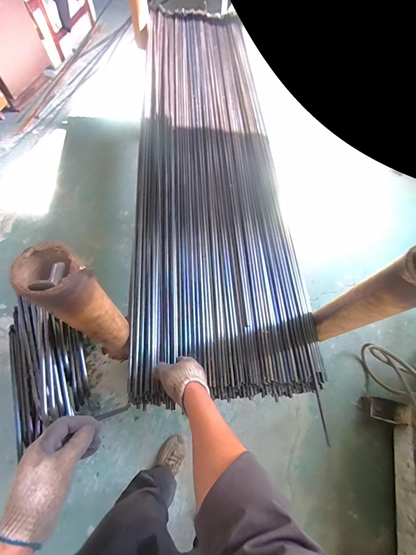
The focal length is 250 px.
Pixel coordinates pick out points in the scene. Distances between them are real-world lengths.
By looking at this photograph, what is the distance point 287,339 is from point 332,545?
3.361 feet

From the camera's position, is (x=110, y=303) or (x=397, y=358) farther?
(x=397, y=358)

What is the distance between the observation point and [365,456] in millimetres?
1202

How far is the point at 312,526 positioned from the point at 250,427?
429 mm

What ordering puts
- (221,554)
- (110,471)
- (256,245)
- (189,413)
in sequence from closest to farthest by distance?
1. (221,554)
2. (189,413)
3. (256,245)
4. (110,471)

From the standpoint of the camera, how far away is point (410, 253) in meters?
0.39

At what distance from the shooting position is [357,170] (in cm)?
202.1

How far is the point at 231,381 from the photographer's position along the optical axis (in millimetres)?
631

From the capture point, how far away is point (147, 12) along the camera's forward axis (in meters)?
1.33

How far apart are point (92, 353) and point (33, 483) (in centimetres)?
105.6

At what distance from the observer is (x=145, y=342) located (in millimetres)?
654

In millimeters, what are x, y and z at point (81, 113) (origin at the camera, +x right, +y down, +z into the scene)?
(-1124, -1456, 2185)

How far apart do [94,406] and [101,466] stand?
0.25m

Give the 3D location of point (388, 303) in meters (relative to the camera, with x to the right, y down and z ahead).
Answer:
(0.332, 0.047, 0.450)

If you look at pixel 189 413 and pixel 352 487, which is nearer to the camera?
pixel 189 413

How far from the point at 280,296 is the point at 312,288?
3.106 ft

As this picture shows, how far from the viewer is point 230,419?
121.8 centimetres

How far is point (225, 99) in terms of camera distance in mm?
1128

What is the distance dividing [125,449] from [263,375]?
2.958 ft

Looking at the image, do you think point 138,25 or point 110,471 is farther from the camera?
point 138,25

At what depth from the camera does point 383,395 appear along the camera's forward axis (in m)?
1.26

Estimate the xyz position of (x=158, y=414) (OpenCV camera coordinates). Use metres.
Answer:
(-0.241, 0.666, 1.196)

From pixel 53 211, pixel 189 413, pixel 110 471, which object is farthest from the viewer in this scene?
pixel 53 211
